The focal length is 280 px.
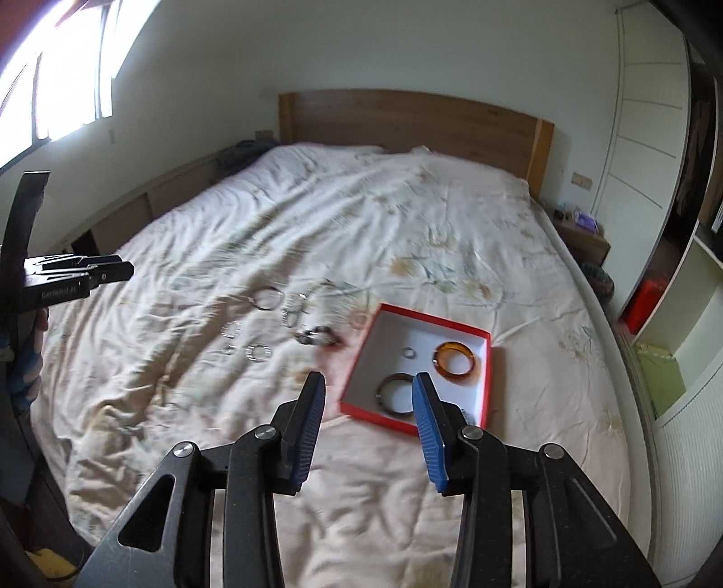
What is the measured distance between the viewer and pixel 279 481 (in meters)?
0.07

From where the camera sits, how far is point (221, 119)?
5.078 feet

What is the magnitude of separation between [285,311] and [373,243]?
32.4 centimetres

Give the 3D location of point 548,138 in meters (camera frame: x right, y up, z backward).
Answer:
(1.137, 1.068, -1.238)

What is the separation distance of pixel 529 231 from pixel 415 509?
1.02 meters

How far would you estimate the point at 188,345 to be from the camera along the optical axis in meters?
0.44

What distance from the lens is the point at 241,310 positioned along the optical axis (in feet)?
1.74

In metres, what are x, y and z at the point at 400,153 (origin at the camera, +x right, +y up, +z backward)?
(0.212, 1.019, -1.626)

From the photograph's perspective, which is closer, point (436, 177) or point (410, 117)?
point (436, 177)

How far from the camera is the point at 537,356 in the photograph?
0.45m

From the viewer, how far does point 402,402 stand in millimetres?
399

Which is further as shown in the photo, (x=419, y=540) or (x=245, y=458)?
(x=419, y=540)

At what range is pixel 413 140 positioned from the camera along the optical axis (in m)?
1.55

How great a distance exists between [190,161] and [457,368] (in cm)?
206.7

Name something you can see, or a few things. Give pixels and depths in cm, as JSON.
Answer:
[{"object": "floral cream bedspread", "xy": [361, 217], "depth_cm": 86.5}, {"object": "wooden headboard", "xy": [406, 122], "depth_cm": 148.8}]

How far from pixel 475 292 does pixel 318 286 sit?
1.136 ft

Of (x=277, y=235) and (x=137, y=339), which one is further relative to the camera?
(x=277, y=235)

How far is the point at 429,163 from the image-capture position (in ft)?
4.18
